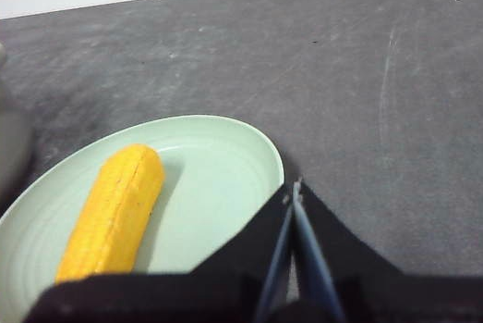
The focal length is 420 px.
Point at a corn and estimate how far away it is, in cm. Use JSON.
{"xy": [104, 241], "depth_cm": 24.3}
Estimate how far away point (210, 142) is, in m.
0.351
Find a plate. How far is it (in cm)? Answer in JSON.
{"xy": [223, 167], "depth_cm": 33.0}
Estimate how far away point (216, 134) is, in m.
0.351
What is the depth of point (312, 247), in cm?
9.1
